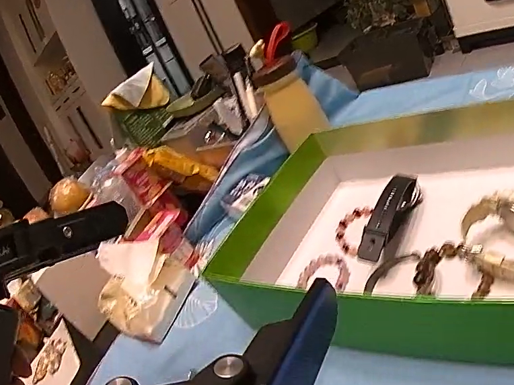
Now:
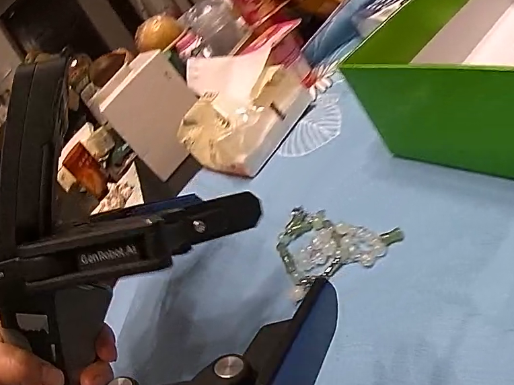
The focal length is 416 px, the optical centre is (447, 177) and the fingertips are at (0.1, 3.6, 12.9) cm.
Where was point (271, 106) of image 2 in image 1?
[165, 288]
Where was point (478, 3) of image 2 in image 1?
[310, 188]
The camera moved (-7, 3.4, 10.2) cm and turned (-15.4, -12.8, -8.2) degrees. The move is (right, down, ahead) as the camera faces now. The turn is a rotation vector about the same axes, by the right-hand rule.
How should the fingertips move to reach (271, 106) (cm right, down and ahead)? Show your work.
In image 1: (165, 288)
Lens distortion: too large to triangulate
Depth ≈ 32.0 cm
Right of the camera ≈ -14.7 cm
Down from the camera ≈ -5.9 cm
Offset = (right, down, depth) − fingertips = (-14.7, -5.9, 32.0) − (0.1, 3.6, 12.9) = (-14.8, -9.5, 19.1) cm
Between the fingers? no
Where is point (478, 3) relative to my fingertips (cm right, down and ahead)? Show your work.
In image 1: (310, 188)
Lens distortion: too large to triangulate
Depth ≈ 31.9 cm
Right of the camera ≈ 2.5 cm
Down from the camera ≈ -14.4 cm
Offset = (right, down, depth) − fingertips = (2.5, -14.4, 31.9) − (0.1, 3.6, 12.9) = (2.4, -18.0, 19.0) cm
Between the fingers? no
